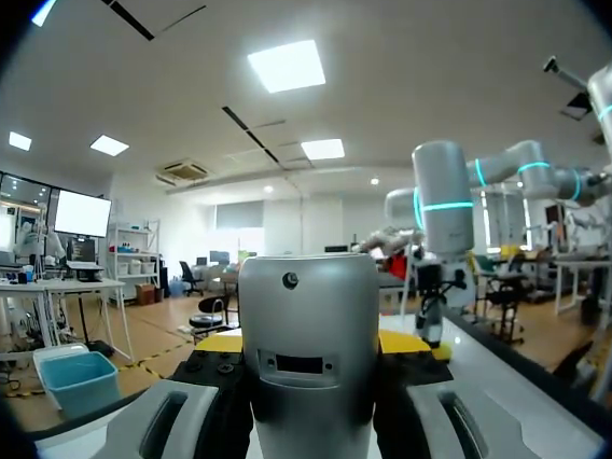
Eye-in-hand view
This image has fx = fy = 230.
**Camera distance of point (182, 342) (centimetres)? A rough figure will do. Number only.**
209

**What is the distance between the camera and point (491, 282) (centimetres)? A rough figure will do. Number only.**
216

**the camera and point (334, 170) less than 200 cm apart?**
No

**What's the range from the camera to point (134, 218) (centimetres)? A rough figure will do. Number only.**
393

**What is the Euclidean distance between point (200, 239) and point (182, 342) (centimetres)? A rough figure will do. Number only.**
405

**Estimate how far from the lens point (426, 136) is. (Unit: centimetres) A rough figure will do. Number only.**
282

